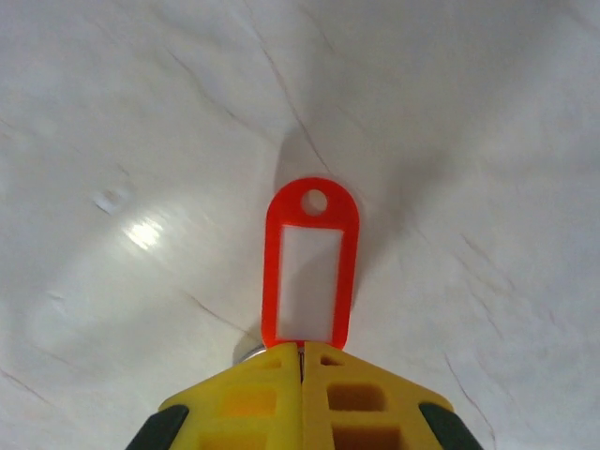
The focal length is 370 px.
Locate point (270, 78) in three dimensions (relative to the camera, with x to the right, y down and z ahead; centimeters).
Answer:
(-0.6, -3.3, 8.1)

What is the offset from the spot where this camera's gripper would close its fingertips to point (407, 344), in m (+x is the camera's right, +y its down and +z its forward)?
(0.028, -0.004, 0.003)

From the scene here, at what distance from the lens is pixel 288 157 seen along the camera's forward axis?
0.281 ft

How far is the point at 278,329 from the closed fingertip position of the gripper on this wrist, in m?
0.011

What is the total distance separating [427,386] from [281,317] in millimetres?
44

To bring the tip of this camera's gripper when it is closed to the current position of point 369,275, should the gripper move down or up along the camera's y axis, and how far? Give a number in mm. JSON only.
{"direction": "up", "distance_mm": 23}

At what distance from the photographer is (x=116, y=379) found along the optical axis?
0.357 ft

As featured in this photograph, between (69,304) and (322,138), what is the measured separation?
8.4cm

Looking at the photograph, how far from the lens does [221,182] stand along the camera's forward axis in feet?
0.292

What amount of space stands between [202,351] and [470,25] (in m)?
0.102

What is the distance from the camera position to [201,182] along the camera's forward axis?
89 mm

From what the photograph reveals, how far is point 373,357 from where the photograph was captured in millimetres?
98

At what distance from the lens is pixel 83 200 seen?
0.094 meters

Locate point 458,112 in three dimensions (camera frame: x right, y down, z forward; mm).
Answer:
(35, -25, 79)

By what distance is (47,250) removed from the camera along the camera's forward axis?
0.099 metres

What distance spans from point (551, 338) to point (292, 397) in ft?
0.229

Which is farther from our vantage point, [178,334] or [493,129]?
[178,334]

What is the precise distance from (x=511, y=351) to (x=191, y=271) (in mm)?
85

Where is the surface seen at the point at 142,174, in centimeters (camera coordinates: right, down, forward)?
(-3.8, -1.3, 9.0)

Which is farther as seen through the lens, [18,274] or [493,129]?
[18,274]

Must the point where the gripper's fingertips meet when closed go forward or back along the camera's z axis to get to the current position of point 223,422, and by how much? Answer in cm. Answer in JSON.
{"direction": "back", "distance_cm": 3.3}

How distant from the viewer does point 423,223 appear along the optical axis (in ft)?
0.284

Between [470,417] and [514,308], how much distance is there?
3.4cm

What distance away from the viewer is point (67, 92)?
8.7cm
